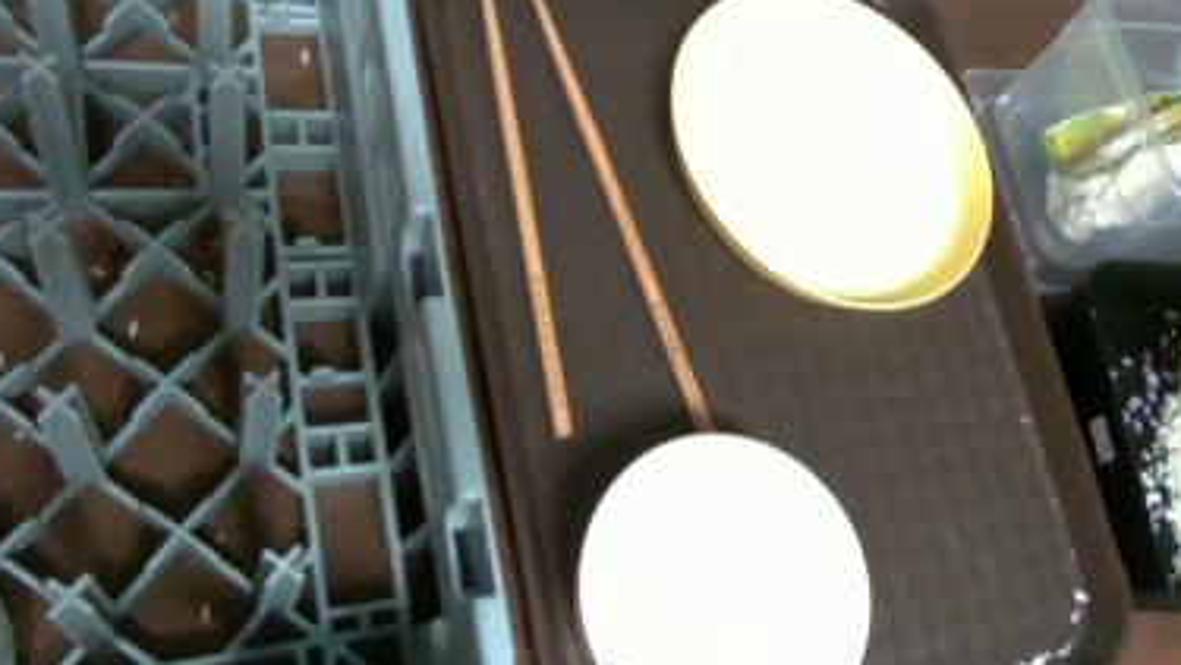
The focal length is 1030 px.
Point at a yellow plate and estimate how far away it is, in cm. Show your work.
Location: (826, 127)
Opposite edges: (699, 18), (960, 278)
Apparent size = sqrt((960 - 699)^2 + (278 - 18)^2) = 368 px
Physical size: about 18.7 cm
Distance from the camera = focal length * physical size / apparent size = 1030 * 18.7 / 368 = 52.3 cm
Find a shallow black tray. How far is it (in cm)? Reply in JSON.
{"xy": [1113, 323], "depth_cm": 57.7}
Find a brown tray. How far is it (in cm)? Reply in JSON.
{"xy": [908, 401], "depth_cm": 50.6}
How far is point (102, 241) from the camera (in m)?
0.377
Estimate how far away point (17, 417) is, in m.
0.339
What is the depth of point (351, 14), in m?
0.388
